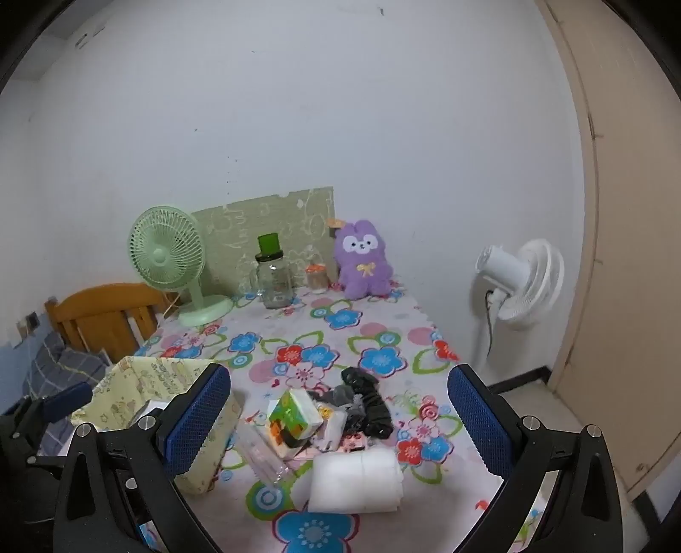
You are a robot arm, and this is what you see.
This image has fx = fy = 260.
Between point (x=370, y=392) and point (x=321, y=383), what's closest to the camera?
point (x=370, y=392)
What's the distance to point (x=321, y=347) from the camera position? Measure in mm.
479
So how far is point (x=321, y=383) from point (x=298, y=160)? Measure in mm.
583
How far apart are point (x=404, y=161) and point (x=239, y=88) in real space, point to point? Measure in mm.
540
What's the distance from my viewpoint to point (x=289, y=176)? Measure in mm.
675
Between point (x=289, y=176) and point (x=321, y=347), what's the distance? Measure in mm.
480
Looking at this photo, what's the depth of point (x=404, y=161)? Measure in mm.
675
